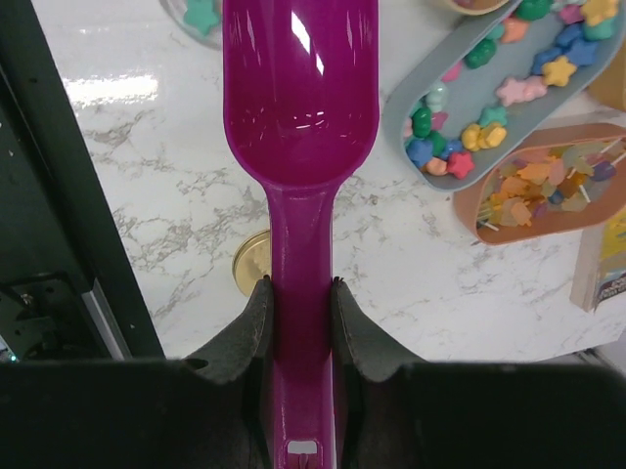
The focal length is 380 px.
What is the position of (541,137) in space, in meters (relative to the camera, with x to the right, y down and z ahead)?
(0.209, -0.089, 0.344)

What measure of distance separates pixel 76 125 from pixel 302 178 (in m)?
0.220

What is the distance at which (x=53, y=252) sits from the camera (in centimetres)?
31.4

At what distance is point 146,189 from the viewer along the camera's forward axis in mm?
306

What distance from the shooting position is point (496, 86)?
1.075 feet

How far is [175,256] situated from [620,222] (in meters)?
0.494

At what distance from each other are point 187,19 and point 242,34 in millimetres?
125

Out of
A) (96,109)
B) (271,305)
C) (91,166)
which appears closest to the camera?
(271,305)

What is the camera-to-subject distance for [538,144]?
33.1 centimetres

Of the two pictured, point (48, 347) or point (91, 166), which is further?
point (48, 347)

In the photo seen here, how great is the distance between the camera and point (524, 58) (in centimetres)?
31.9

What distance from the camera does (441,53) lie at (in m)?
0.287

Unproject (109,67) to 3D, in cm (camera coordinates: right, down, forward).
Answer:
(-13.6, -11.3, 25.5)

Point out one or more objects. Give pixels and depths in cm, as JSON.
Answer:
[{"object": "magenta scoop", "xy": [298, 88], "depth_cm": 14.6}, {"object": "grey tray", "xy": [460, 73], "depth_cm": 31.3}]

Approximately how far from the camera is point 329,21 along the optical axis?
0.463ft

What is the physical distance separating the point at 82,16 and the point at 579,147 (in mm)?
432

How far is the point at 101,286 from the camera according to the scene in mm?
359

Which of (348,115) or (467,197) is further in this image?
(467,197)
